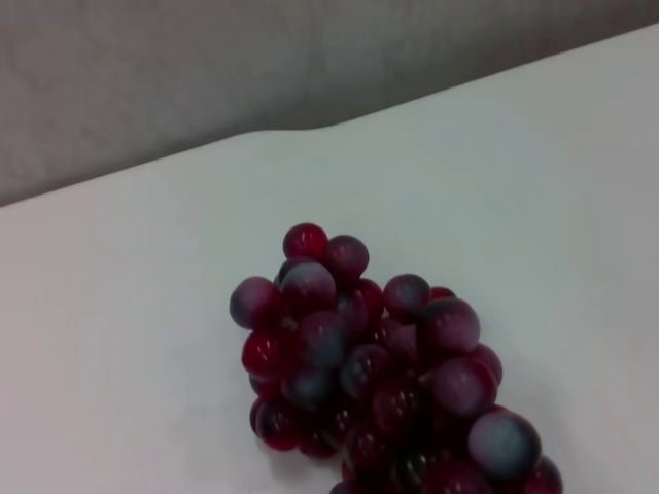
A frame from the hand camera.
**Question:** How wide is the grape where the fingers would close on it? Tell me briefly.
**Answer:** Probably around 1.2 centimeters.

**Question:** How far into the scene is the table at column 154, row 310, counting from the camera? Tell me briefly.
**Answer:** Depth: 28.9 centimeters.

**Question:** Tell me the actual length of the grape. Tell me briefly.
**Answer:** It's 1.8 centimeters long.

**Question:** Estimate the distance that separates the table and the grape at column 371, row 376. Tell me briefly.
**Answer:** Close to 13.6 centimeters.

